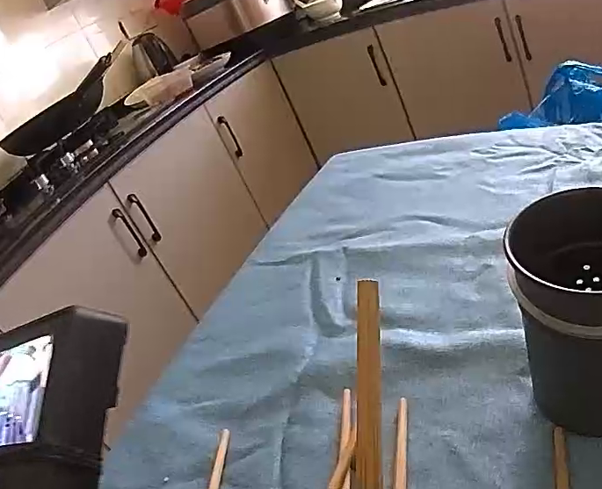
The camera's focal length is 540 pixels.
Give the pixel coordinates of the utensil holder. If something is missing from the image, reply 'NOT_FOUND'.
column 595, row 324

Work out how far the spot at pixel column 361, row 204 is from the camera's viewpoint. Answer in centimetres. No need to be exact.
54

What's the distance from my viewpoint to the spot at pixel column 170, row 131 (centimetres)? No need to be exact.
128

